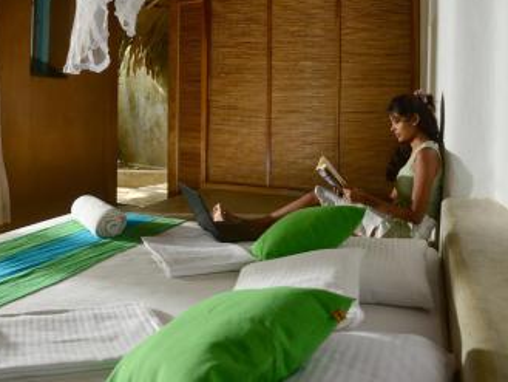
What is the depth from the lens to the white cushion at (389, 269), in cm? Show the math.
Edge pixels: (343, 246), (428, 247)
Physical size across the line of sight ≈ 23.5 cm
Apparent size = √((428 − 343)² + (247 − 246)²) = 85 px
Focal length ≈ 580 px
Distance = focal length × physical size ÷ apparent size = 580 × 23.5 ÷ 85 = 160.4 cm
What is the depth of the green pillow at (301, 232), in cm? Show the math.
Edge pixels: (252, 243), (360, 223)
Physical size across the line of sight ≈ 35.6 cm
Apparent size = √((360 − 252)² + (243 − 223)²) = 110 px
Distance = focal length × physical size ÷ apparent size = 580 × 35.6 ÷ 110 = 187.7 cm
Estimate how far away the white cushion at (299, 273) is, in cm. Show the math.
Edge pixels: (233, 287), (360, 288)
Physical size across the line of sight ≈ 33.9 cm
Apparent size = √((360 − 233)² + (288 − 287)²) = 127 px
Distance = focal length × physical size ÷ apparent size = 580 × 33.9 ÷ 127 = 154.8 cm
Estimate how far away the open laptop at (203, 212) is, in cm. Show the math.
Edge pixels: (186, 185), (215, 239)
Physical size across the line of sight ≈ 24.6 cm
Apparent size = √((215 − 186)² + (239 − 185)²) = 61 px
Distance = focal length × physical size ÷ apparent size = 580 × 24.6 ÷ 61 = 233.9 cm
